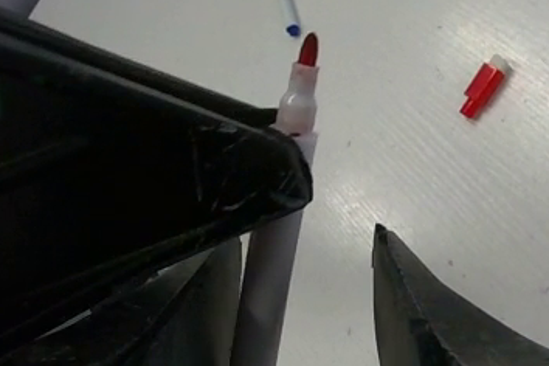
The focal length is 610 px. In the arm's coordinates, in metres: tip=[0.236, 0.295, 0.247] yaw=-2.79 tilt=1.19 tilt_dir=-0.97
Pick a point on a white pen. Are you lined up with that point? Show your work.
White pen: at (270, 259)
Where the gripper would land if lowered straight down: (303, 243)
Offset right in the picture ≈ 0.014 m, after correcting for the viewing angle (in raw pixels, the point is left of the landing spot)
Offset up in the picture ≈ -0.007 m
Picture right, in the arm's axes = (cos(yaw), sin(yaw)) = (cos(-2.79), sin(-2.79)) = (-0.939, -0.344)
Picture up, in the arm's axes = (-sin(yaw), cos(yaw)) = (0.344, -0.939)
Move = offset right × picture right + offset up × picture up = 0.014 × (-0.939, -0.344) + (-0.007) × (0.344, -0.939) = (-0.016, 0.002) m
Goal = tip + move = (0.236, 0.295) + (-0.016, 0.002) = (0.220, 0.297) m
Distance to move = √((-0.016)² + 0.002²) = 0.016 m
Lined up (within 0.02 m)? 0.016 < 0.02, so yes
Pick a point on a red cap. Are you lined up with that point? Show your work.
Red cap: at (484, 86)
Where the gripper would land if lowered straight down: (303, 243)
Offset right in the picture ≈ -0.019 m, after correcting for the viewing angle (in raw pixels, the point is right of the landing spot)
Offset up in the picture ≈ 0.120 m
Picture right, in the arm's axes = (cos(yaw), sin(yaw)) = (cos(-2.79), sin(-2.79)) = (-0.939, -0.344)
Picture up, in the arm's axes = (-sin(yaw), cos(yaw)) = (0.344, -0.939)
Move = offset right × picture right + offset up × picture up = -0.019 × (-0.939, -0.344) + 0.120 × (0.344, -0.939) = (0.059, -0.106) m
Goal = tip + move = (0.236, 0.295) + (0.059, -0.106) = (0.295, 0.189) m
Distance to move = √(0.059² + (-0.106)²) = 0.121 m
Lined up (within 0.02 m)? 0.121 ≥ 0.02, so no
